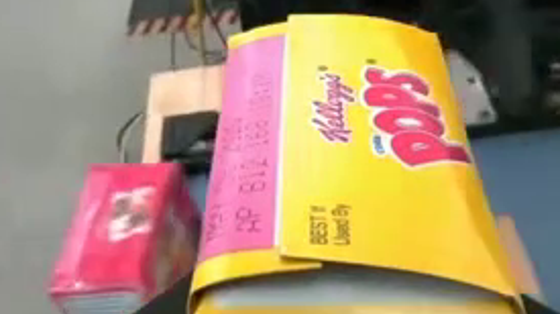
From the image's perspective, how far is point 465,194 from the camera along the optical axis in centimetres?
8.6

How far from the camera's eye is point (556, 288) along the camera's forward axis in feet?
1.827

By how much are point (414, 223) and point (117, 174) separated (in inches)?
9.21

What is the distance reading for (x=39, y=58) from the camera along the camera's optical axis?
2406mm

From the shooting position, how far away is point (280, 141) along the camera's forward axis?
90 millimetres

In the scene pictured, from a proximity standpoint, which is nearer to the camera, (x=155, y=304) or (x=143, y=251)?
(x=155, y=304)

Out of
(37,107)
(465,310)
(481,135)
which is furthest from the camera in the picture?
(37,107)

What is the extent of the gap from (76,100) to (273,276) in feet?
7.360

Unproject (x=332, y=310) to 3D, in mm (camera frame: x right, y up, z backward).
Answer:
(6, -17, -72)

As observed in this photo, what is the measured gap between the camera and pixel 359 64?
0.105 metres

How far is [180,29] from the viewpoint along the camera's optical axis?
7.951 feet

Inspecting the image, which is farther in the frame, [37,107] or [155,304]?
[37,107]

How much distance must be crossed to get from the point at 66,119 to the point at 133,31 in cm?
48.5

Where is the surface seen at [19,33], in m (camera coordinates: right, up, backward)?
(-1.005, 0.474, -2.544)

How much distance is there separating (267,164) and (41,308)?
1.697 meters

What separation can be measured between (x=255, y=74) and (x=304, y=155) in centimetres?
2.2

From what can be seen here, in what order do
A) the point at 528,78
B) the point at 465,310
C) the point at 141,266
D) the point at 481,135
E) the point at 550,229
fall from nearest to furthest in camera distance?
1. the point at 465,310
2. the point at 528,78
3. the point at 141,266
4. the point at 550,229
5. the point at 481,135

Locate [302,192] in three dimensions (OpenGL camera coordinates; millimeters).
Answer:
(3, -4, -82)

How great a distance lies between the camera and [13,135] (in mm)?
2113

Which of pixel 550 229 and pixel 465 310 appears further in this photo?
pixel 550 229

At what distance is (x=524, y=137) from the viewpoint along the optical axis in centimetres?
68.2

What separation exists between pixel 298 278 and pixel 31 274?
5.864ft

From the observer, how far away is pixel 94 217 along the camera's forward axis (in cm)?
27.8
